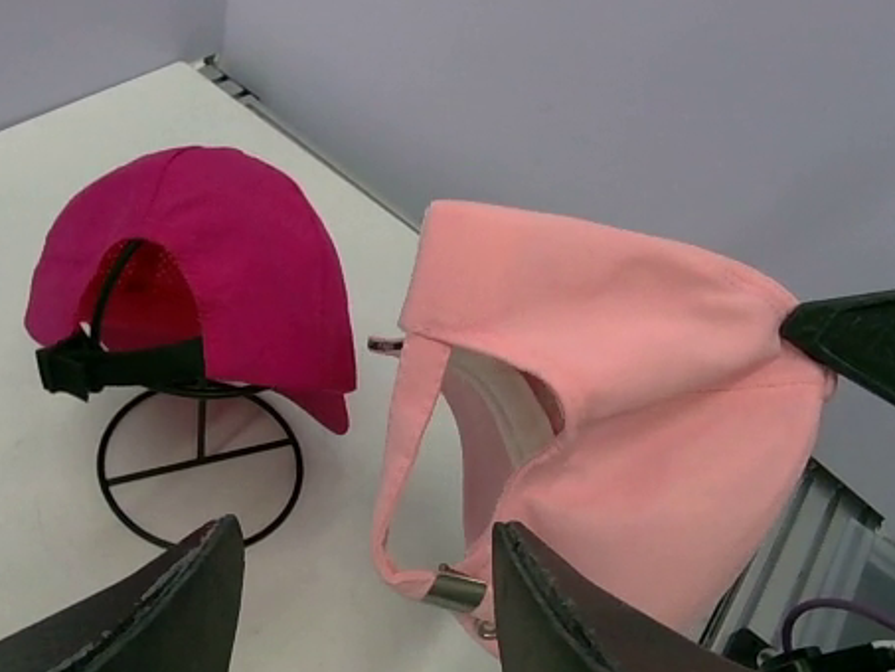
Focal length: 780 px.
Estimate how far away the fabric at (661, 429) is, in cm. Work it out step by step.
True span ≈ 14.4 cm
Endpoints: (394, 394), (811, 449)
Span in pixels = √((811 - 394)² + (449 - 394)²) = 421 px
Depth = focal length · true span / span in pixels = 780 · 14.4 / 421 = 26.7 cm
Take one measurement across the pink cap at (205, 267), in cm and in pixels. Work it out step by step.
True span ≈ 15.8 cm
Endpoints: (55, 222), (346, 309)
Span in pixels = √((346 - 55)² + (309 - 222)²) = 304 px
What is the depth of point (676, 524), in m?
0.26
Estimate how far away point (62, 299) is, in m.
0.38
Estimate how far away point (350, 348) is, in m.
0.42
